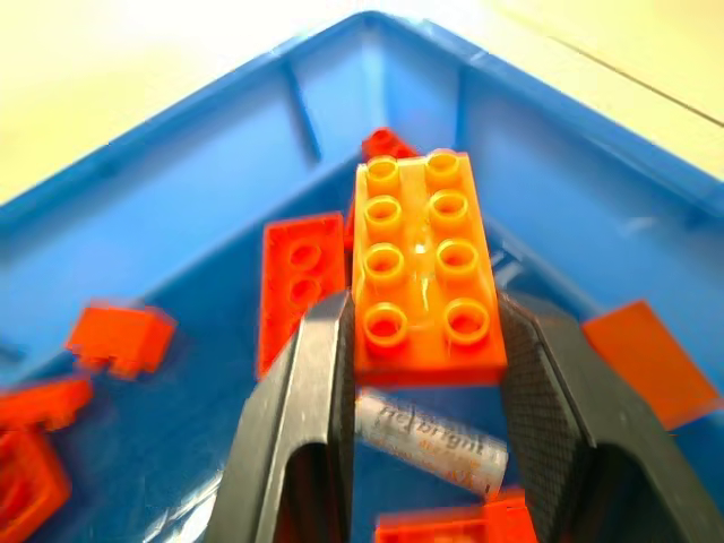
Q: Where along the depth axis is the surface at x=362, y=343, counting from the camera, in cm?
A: 8.7 centimetres or so.
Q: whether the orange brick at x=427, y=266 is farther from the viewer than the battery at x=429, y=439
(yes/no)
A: No
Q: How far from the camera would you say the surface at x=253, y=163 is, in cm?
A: Roughly 17.9 centimetres from the viewpoint.
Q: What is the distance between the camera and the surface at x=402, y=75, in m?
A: About 0.163 metres from the camera.
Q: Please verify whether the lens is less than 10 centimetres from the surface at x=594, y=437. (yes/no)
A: Yes
